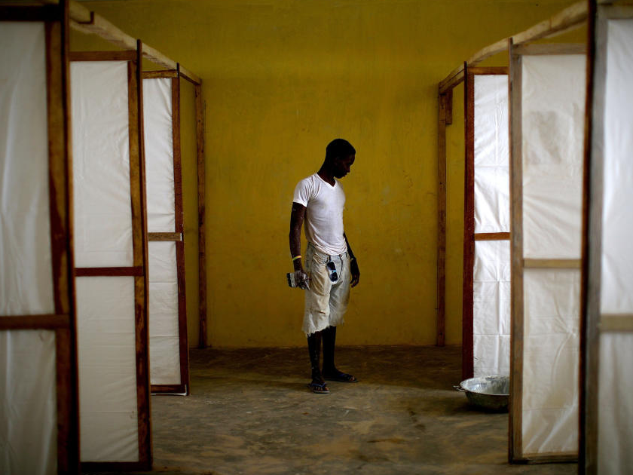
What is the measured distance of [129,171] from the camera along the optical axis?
2.99m

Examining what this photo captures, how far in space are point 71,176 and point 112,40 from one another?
879 mm

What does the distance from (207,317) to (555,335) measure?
132 inches

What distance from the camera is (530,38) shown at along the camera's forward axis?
2.71 m

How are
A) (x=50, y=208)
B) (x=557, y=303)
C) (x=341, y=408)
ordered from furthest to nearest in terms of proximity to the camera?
(x=341, y=408) > (x=557, y=303) > (x=50, y=208)

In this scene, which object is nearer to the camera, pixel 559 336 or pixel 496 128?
pixel 559 336

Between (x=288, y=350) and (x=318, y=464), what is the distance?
2447mm

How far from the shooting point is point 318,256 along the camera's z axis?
4083mm

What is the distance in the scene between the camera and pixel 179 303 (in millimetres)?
4026

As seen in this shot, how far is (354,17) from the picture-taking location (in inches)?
210

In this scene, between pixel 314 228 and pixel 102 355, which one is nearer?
pixel 102 355

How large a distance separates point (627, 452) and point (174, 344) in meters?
2.80

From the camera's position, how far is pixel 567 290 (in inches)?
114

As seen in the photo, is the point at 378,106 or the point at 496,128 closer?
the point at 496,128

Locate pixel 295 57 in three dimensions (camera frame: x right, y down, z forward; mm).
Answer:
(-191, -1601, 5366)

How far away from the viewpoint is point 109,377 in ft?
9.52

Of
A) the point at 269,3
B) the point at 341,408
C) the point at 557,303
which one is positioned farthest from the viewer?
the point at 269,3

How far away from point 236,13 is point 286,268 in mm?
2308

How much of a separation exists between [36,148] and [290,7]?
12.2 ft

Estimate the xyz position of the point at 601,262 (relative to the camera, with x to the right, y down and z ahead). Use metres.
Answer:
(1.03, 0.09, 2.17)

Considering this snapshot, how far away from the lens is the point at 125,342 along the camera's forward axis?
9.59 feet

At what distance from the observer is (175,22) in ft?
17.6

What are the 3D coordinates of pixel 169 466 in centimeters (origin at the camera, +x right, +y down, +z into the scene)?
(-72, 112, 296)
